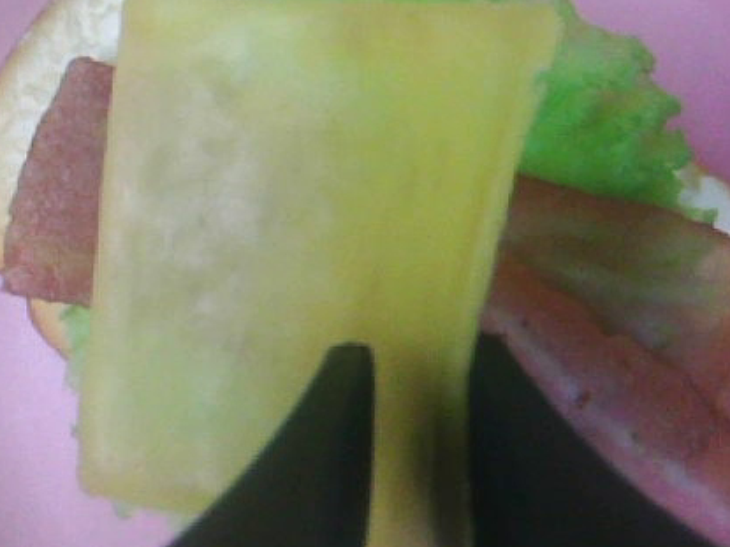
| fingertips to the cheese at 294,243 along approach axis | 1 cm |
| horizontal and vertical gripper correction for the cheese at 294,243 | left: 1 cm, then up: 2 cm |
